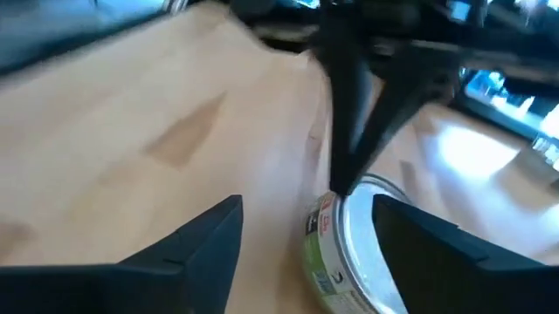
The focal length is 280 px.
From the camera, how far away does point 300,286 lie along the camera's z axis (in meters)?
0.16

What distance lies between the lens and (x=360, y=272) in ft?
0.42

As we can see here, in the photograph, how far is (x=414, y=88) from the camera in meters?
0.12

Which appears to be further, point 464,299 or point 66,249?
point 66,249

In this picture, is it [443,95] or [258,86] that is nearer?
[443,95]

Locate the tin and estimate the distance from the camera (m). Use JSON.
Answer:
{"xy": [344, 249], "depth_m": 0.134}

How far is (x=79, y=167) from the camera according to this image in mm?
166

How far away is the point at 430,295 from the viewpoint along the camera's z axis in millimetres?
72

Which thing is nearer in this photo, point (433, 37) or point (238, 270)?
point (433, 37)

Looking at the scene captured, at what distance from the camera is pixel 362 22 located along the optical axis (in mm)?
137

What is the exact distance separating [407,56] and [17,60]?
26.8 cm

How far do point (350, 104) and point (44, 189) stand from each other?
0.550ft

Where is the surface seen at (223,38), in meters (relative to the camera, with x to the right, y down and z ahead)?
(-0.081, -0.153, 0.366)

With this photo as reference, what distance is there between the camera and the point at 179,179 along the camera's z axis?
186 millimetres

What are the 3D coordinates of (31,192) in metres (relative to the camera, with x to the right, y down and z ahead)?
(-0.133, 0.019, 0.147)

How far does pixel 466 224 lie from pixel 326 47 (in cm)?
22.6

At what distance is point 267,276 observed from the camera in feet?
0.53

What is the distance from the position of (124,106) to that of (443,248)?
22.8 centimetres
